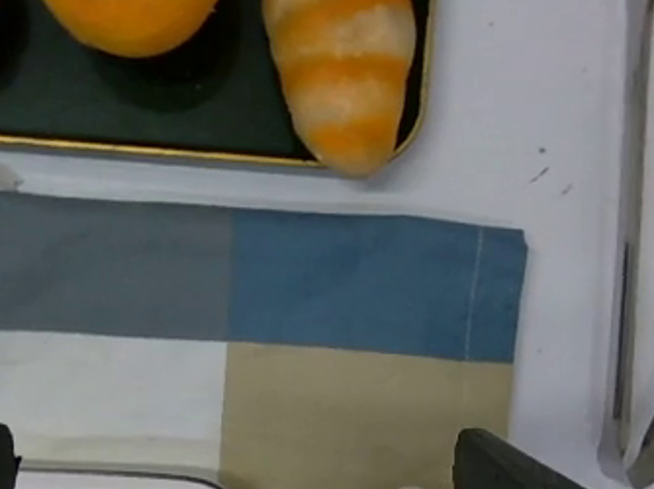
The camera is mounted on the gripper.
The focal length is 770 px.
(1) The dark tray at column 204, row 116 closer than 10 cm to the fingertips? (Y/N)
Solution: N
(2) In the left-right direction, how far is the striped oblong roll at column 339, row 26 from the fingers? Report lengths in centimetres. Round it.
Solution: 4 cm to the right or so.
